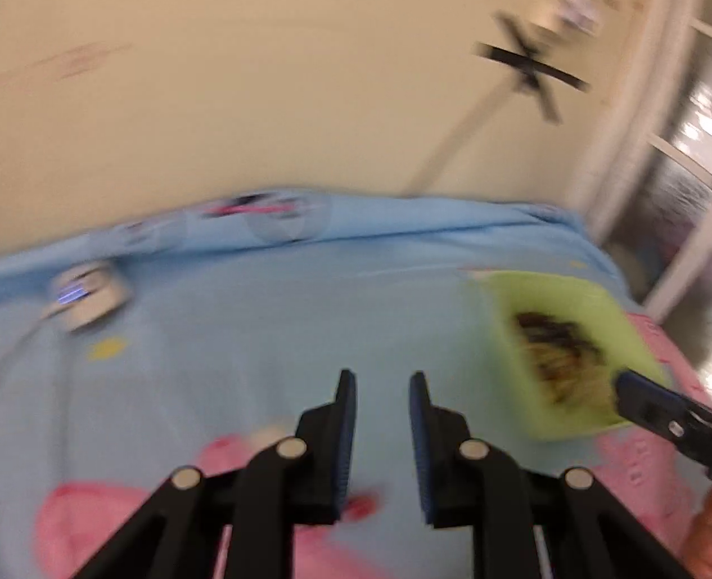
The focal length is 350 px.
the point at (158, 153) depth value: 10.5 in
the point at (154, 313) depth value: 10.0 in
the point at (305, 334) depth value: 10.7 in
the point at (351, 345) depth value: 10.7 in
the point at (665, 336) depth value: 14.1 in
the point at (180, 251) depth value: 11.6 in
